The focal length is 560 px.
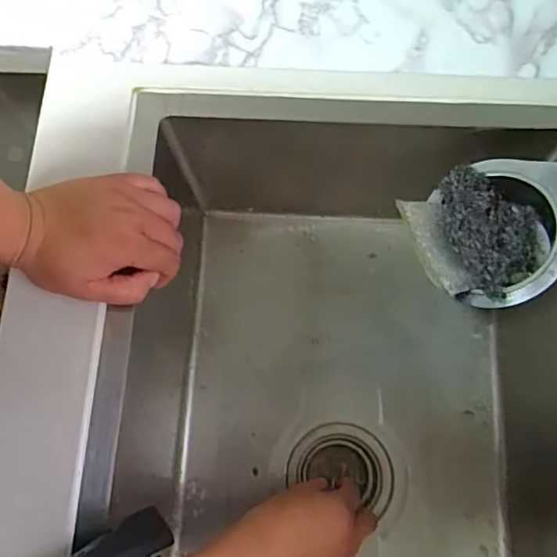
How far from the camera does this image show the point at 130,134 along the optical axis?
1.619 ft

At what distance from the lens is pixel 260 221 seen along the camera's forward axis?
0.658 meters

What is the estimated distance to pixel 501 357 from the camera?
611mm

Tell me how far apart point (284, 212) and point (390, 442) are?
0.915 feet

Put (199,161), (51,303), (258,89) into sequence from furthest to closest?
(199,161) > (258,89) > (51,303)

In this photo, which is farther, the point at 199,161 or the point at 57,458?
the point at 199,161

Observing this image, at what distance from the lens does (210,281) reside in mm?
646

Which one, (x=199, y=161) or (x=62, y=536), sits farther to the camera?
(x=199, y=161)

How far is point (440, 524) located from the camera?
57.6 centimetres

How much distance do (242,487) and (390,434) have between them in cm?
16.4

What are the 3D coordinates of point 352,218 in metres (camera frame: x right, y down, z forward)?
(0.085, -0.069, 0.650)

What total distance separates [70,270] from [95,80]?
18.8 cm

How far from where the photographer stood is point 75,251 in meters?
0.419

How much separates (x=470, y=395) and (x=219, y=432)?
27.0 cm

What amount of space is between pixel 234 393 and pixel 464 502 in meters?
0.263

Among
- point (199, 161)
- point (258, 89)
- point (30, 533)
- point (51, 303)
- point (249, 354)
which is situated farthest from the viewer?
point (249, 354)

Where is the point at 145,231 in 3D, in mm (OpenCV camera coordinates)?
(-103, -36, 434)

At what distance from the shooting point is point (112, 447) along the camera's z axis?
42.3cm

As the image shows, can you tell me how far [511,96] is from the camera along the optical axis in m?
0.480

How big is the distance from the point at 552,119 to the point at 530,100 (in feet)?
0.085

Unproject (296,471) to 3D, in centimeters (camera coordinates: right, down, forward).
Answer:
(1.8, 20.1, 58.7)

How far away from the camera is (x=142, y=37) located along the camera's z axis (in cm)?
50.8

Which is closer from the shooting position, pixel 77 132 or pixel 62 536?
pixel 62 536
